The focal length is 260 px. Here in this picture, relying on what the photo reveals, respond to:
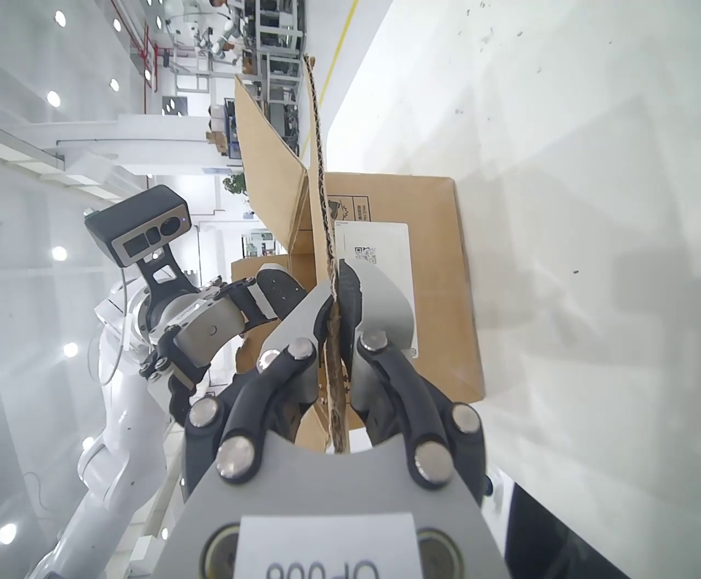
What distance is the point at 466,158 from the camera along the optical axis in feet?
0.828

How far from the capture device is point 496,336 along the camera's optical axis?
223 millimetres

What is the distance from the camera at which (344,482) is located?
5.2cm

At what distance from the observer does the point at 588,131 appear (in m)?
0.149

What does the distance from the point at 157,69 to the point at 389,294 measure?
769.9 cm

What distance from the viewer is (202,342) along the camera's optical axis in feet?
0.703

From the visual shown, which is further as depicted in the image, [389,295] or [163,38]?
[163,38]

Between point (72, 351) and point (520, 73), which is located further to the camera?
point (72, 351)

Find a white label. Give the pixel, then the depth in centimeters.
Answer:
(384, 246), 23.3 centimeters

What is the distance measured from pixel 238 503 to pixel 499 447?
0.817ft

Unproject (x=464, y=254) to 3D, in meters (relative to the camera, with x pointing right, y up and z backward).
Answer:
(0.123, 0.025, -0.259)

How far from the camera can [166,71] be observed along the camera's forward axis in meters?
5.154

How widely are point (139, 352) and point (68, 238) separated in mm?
5422

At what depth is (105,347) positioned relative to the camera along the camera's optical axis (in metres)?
0.307

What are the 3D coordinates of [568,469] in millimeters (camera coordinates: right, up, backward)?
(153, -128, -159)

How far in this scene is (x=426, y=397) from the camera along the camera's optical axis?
6.9cm

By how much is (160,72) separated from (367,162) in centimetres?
729.8
